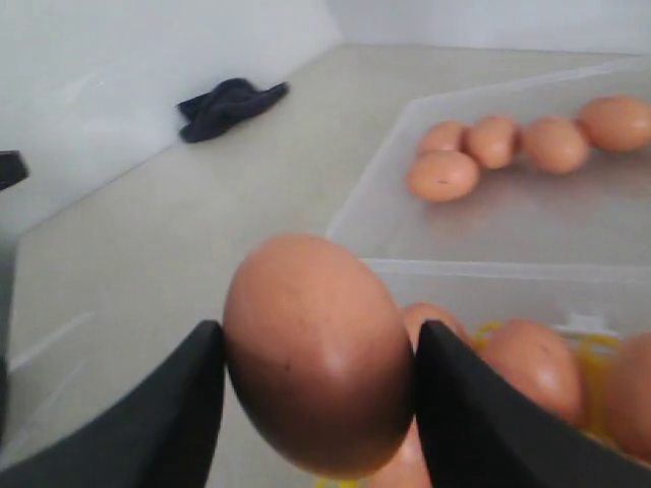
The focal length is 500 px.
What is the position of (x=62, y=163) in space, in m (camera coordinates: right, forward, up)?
(-0.438, 0.848, 0.102)

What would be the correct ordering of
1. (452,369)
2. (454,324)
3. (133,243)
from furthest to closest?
1. (133,243)
2. (454,324)
3. (452,369)

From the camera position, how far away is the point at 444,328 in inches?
4.49

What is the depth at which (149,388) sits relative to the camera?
0.09 metres

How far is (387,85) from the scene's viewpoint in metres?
0.74

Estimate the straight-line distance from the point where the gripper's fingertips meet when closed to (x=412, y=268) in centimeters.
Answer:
17.3

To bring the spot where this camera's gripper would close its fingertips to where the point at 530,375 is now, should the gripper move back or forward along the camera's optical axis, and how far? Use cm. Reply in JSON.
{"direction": "forward", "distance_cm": 8.7}

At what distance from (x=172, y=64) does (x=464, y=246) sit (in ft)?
2.27

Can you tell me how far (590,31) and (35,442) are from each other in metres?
0.66

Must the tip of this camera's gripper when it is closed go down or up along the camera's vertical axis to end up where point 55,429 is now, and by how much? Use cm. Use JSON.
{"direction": "down", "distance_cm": 13.5}

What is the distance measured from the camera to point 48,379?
472 mm

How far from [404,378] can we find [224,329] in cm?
4.1

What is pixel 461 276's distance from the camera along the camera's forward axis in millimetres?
267

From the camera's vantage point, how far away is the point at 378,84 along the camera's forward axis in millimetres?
754

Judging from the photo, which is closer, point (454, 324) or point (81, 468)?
point (81, 468)

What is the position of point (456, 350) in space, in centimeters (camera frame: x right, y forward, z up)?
(2.7, 10.2, -2.6)

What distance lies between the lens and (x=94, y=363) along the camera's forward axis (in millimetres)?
464

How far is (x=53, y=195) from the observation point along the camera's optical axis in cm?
85.8

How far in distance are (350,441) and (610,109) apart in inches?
14.21

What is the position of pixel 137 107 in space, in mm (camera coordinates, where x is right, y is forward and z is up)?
(-325, 881, 204)

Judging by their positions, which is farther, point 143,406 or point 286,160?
point 286,160

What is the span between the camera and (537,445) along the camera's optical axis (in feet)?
0.23

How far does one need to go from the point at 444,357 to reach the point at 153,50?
34.75 inches

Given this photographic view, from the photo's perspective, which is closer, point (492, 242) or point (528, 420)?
point (528, 420)

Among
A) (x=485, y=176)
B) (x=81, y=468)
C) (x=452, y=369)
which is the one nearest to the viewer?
(x=81, y=468)

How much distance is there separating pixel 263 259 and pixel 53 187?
2.829 ft

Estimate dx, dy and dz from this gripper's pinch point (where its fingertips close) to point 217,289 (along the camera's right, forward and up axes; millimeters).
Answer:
(-102, 360, -31)
